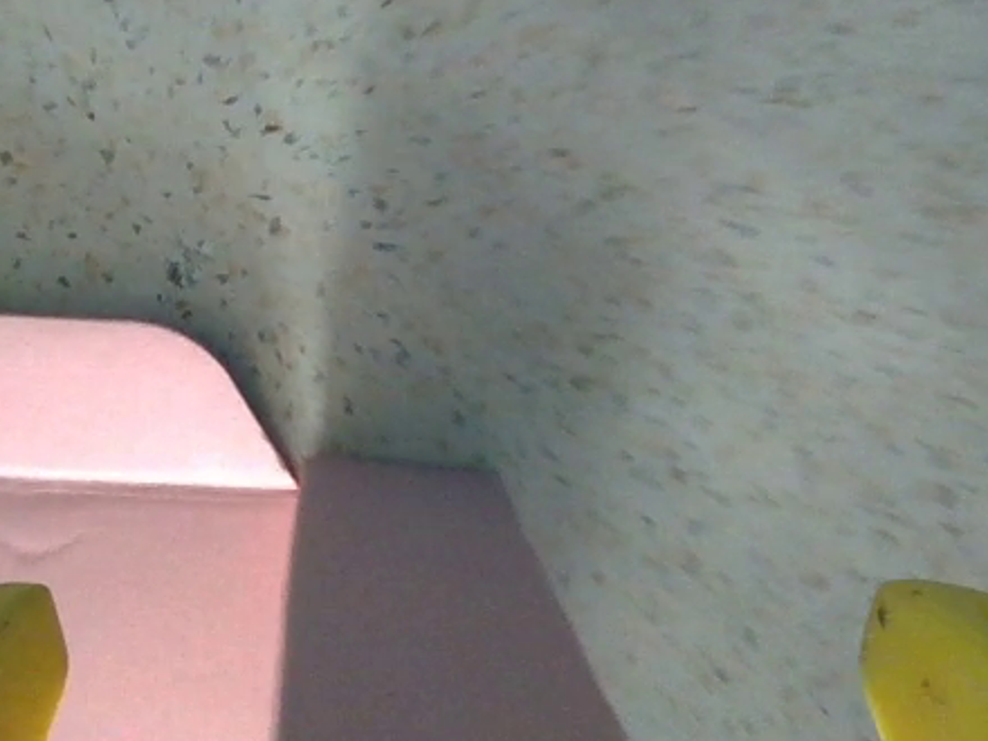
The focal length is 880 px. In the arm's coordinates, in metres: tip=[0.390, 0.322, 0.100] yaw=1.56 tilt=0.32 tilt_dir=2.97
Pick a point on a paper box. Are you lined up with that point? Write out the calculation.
Paper box: pixel (176, 607)
Spot straight below the gripper: (435, 406)
Error right in the image ~ -0.057 m
Error up in the image ~ -0.044 m
Image right, in the arm's axes = (cos(yaw), sin(yaw)) = (cos(1.56), sin(1.56)) = (0.011, 1.000)
Image up, in the arm's axes = (-sin(yaw), cos(yaw)) = (-1.000, 0.011)
Move = error right * image right + error up * image up = -0.057 * (0.011, 1.000) + (-0.044) * (-1.000, 0.011) = (0.043, -0.057) m
New position = tip + move = (0.390, 0.322) + (0.043, -0.057) = (0.433, 0.265) m
Length of the move = sqrt(0.043**2 + (-0.057)**2) = 0.071 m
Lined up (within 0.02 m)? 0.071 >= 0.02, so no
